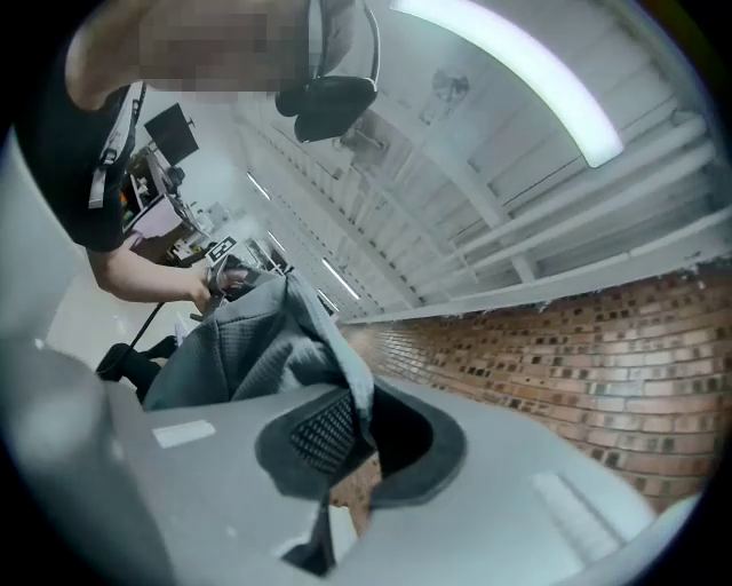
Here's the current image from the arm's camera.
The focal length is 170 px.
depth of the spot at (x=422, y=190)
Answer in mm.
1421 millimetres

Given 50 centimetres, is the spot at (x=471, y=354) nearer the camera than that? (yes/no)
no

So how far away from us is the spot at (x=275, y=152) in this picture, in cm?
240.9 centimetres

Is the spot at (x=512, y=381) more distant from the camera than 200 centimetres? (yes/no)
no

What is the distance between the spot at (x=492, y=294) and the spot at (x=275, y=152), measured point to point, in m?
3.876 metres

